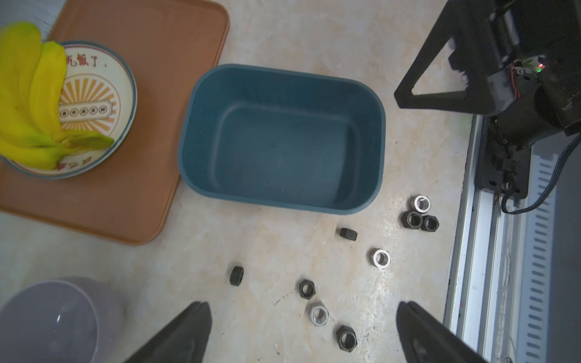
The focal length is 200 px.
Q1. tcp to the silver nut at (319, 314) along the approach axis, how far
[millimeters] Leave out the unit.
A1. 110

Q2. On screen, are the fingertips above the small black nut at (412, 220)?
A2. no

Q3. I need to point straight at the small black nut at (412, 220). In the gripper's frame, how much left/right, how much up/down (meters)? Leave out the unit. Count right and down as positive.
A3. 0.166, 0.077

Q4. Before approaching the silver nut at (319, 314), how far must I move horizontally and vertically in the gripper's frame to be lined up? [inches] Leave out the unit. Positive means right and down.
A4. 1.2, 6.6

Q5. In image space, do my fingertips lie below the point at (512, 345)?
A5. no

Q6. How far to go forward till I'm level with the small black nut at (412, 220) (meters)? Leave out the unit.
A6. 0.183

